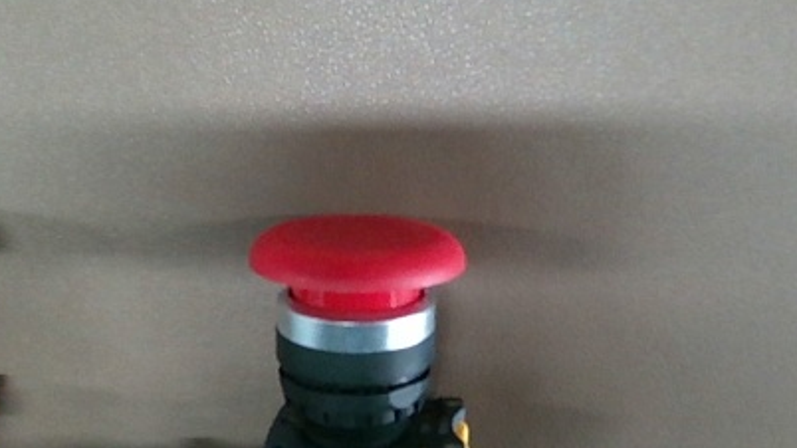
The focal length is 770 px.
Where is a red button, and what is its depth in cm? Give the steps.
Location: (353, 266)
Edges: (252, 266), (464, 266)
Span in pixels = 464 - 252 = 212 px
Actual span ≈ 3.8 cm
Distance from the camera = focal length × actual span / span in pixels = 770 × 3.8 / 212 = 13.8 cm
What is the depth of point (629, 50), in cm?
14.9
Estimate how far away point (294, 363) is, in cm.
13.7
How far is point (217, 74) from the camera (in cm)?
15.5
